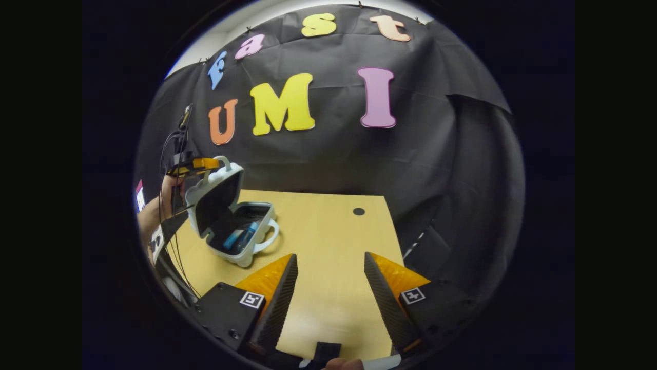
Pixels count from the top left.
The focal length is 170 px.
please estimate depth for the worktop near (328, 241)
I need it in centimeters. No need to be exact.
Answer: I'd estimate 51 centimeters.
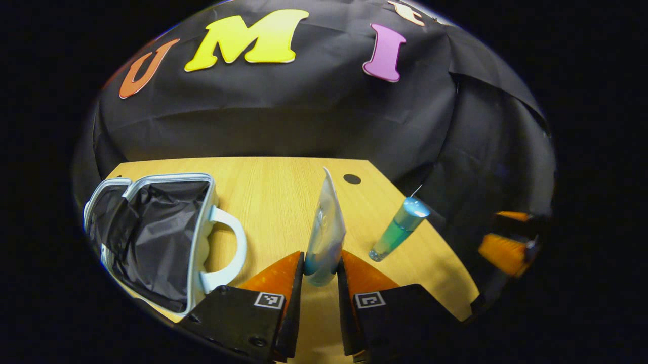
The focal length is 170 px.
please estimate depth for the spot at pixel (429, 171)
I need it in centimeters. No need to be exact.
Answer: I'd estimate 59 centimeters.
